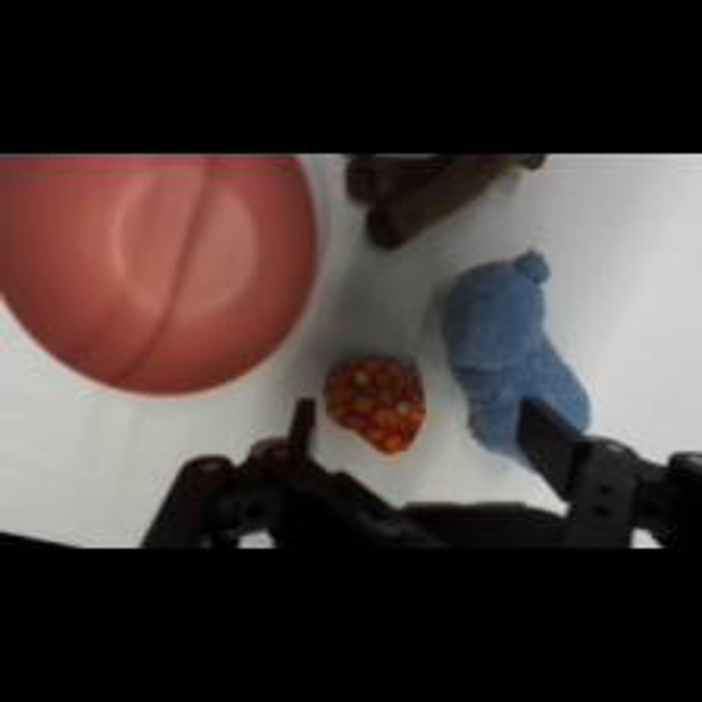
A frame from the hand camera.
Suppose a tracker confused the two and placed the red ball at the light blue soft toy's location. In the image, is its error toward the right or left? right
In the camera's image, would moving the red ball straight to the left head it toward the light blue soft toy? no
